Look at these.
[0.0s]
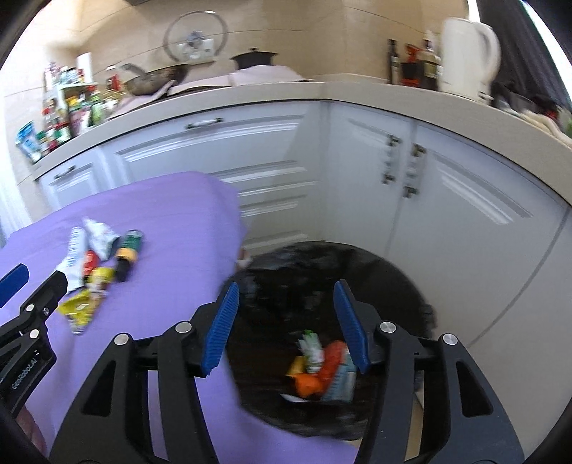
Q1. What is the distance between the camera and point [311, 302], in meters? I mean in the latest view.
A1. 0.370

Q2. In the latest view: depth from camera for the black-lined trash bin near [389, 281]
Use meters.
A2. 0.287

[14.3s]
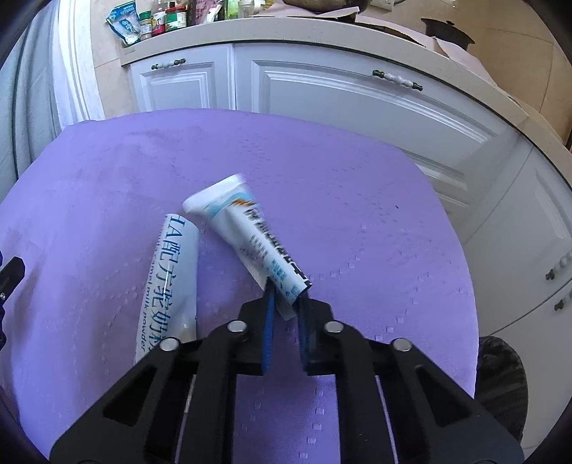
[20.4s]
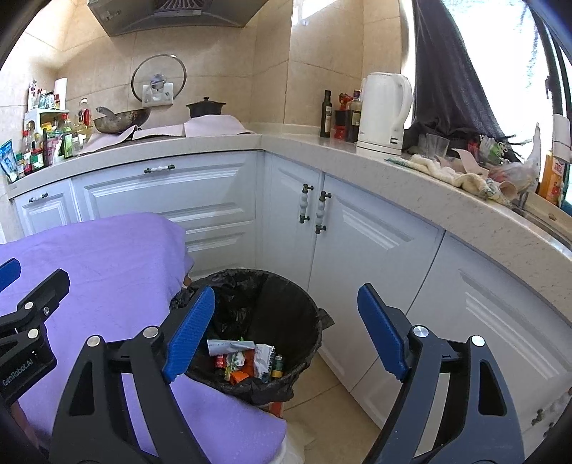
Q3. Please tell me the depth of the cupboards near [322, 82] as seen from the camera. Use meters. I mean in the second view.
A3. 0.426

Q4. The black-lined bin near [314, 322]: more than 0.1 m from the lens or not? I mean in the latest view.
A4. Yep

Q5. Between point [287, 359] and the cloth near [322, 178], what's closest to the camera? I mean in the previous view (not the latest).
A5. point [287, 359]

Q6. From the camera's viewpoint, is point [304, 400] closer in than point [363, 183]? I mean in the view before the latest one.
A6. Yep

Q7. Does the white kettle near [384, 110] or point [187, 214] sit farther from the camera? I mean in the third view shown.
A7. point [187, 214]

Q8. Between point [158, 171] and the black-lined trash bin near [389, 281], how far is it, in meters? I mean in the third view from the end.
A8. 0.739

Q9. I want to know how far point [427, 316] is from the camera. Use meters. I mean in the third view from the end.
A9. 0.214

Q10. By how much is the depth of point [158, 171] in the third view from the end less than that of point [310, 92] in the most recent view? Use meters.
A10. 0.234

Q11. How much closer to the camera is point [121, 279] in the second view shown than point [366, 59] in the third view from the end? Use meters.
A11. 0.512

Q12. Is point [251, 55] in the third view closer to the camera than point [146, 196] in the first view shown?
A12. Nope

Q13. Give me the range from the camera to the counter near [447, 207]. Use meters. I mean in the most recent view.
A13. 0.255

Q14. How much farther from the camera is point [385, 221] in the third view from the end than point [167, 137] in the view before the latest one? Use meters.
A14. 0.303

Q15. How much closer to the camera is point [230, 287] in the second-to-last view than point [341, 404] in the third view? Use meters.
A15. 0.467

